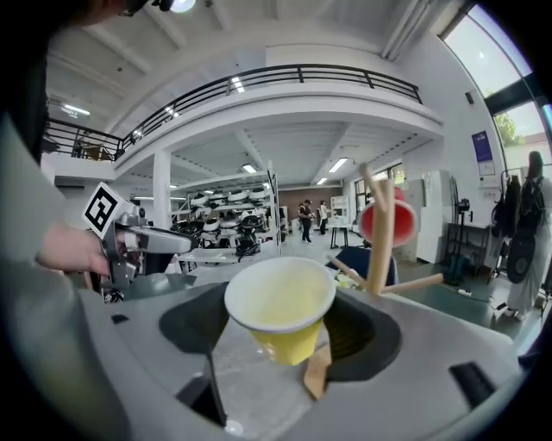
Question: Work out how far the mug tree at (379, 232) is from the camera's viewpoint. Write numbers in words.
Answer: Eleven centimetres.

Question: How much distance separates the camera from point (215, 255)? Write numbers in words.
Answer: Two hundred eighteen centimetres.

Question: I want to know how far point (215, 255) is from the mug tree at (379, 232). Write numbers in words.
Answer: Two hundred forty-nine centimetres.

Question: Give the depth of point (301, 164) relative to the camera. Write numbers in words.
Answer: Four hundred twenty-two centimetres.

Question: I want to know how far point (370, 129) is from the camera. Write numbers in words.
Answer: Two hundred three centimetres.

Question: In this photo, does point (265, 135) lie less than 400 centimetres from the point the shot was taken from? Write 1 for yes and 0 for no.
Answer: 1

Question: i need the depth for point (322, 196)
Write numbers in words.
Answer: Five hundred sixty-eight centimetres.

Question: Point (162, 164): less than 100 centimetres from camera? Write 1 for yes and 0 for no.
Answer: 0

